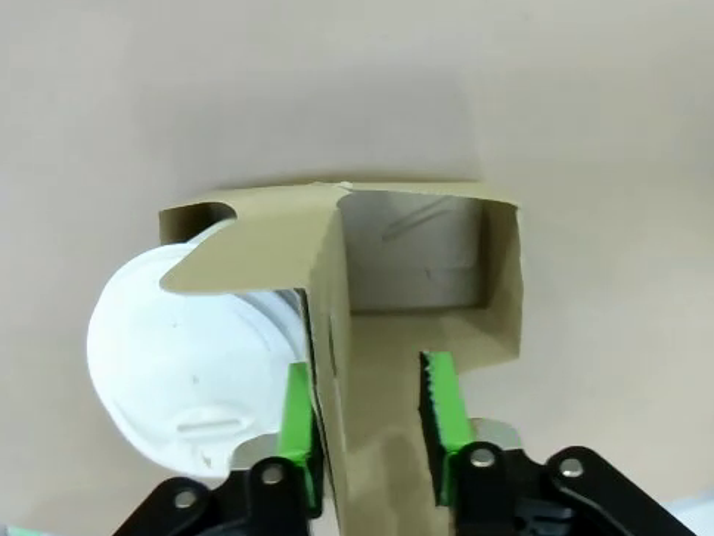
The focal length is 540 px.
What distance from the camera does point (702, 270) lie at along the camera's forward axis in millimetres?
344

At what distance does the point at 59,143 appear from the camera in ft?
1.081

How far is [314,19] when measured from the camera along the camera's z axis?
12.22 inches

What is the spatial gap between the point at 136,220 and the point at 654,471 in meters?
0.458

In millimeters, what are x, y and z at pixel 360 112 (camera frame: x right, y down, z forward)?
(3, -96, 324)

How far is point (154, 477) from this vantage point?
39.0 cm

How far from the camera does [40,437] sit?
0.385 meters

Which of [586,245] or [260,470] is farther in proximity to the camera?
[586,245]

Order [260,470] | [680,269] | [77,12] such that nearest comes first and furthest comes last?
[260,470]
[77,12]
[680,269]

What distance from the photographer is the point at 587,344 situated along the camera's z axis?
35.9cm

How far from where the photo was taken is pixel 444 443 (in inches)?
4.50

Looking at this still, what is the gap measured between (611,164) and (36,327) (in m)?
0.436

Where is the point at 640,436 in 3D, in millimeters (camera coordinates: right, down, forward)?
(231, 136, 378)

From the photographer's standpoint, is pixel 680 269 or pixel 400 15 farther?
pixel 680 269

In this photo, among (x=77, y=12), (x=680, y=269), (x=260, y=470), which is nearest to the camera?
(x=260, y=470)

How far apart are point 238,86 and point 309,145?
60 millimetres

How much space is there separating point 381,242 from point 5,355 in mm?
316

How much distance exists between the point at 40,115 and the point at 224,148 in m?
0.144

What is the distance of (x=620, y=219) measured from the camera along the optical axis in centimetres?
33.6

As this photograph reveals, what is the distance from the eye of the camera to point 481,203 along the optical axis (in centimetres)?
33.6

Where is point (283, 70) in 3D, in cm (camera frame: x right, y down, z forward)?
(-4.5, -12.4, 31.8)

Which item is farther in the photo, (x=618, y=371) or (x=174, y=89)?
(x=618, y=371)

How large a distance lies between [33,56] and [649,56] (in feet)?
1.422
